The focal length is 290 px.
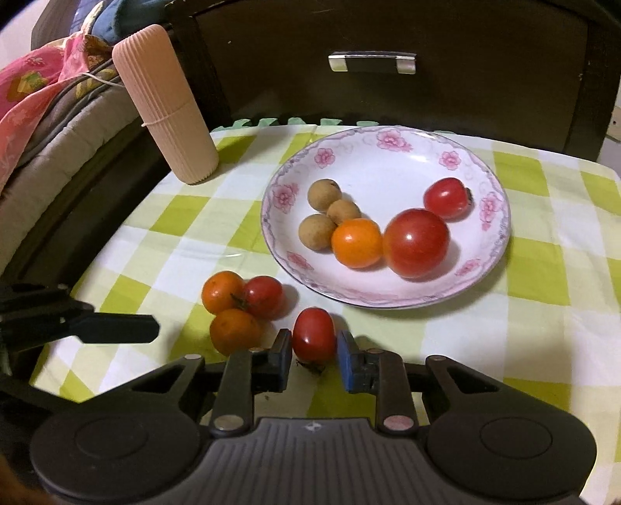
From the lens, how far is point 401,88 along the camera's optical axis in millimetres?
256

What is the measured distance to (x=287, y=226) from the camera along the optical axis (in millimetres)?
214

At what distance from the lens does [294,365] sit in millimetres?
174

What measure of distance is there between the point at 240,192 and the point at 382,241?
16.5cm

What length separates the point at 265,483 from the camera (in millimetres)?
40

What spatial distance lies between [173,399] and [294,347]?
3.22 inches

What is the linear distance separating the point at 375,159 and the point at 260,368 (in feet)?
0.71

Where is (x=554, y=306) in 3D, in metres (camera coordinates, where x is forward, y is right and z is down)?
(0.149, 0.170, 0.025)

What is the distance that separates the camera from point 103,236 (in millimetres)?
287

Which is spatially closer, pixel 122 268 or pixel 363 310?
pixel 363 310

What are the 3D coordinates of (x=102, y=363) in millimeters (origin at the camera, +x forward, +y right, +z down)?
(194, -182, 81)

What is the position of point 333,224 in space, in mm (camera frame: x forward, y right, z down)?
(195, 15, -31)

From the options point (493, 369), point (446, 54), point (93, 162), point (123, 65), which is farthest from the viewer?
point (93, 162)

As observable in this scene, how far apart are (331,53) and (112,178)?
0.30 m

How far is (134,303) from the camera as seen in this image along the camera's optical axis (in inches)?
8.81

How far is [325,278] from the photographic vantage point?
186 millimetres

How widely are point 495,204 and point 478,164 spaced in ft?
0.14

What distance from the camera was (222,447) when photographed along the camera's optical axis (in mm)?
49

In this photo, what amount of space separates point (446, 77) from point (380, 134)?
103mm

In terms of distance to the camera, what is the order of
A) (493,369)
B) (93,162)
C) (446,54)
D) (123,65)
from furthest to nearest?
(93,162), (446,54), (123,65), (493,369)

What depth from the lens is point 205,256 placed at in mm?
239

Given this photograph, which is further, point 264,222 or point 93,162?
point 93,162

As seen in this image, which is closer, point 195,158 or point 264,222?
point 264,222
